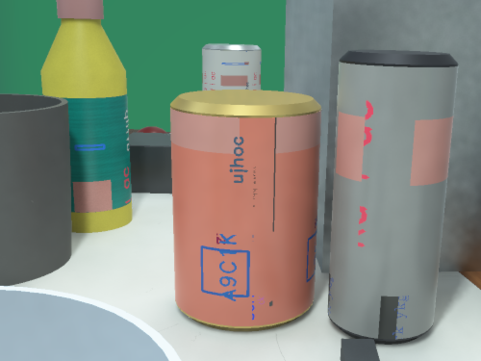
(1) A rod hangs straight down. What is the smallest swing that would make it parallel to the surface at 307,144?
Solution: 0 deg
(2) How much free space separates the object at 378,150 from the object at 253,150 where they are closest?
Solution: 0.009 meters
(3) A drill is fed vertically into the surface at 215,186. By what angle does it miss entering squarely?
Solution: 90 deg
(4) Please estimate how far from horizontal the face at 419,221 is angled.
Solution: 90 deg
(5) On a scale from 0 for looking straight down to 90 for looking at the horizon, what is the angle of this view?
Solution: 76 deg
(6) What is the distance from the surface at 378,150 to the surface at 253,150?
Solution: 0.055 meters
